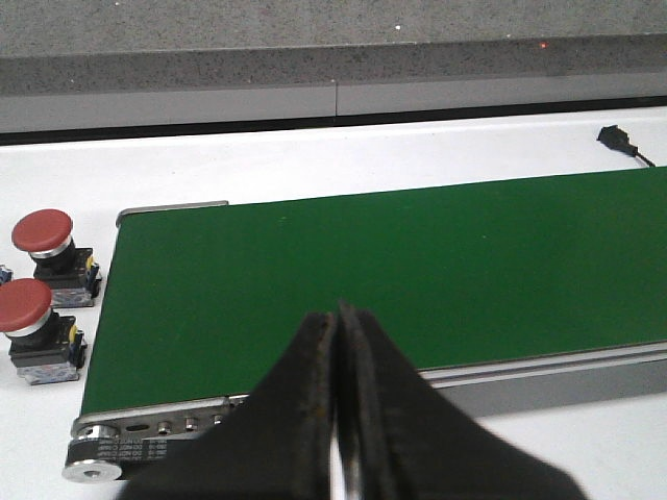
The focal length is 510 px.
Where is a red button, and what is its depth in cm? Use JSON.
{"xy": [43, 229], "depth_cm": 35.0}
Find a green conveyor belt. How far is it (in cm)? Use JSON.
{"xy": [508, 270], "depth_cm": 33.9}
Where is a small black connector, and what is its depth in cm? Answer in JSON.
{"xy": [615, 138], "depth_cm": 53.8}
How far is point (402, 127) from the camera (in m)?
0.564
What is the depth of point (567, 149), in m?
0.542
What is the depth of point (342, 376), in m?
0.104
